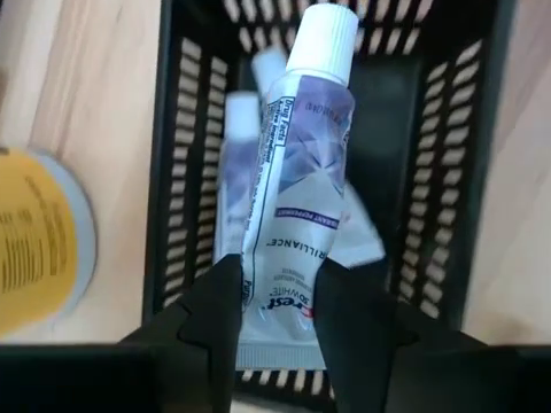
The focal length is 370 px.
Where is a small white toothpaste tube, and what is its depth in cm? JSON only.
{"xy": [297, 204], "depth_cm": 10.3}
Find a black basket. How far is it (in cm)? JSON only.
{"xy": [432, 41], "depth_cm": 14.2}
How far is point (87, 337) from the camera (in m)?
0.221
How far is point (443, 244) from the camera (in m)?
0.129
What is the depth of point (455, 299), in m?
0.119
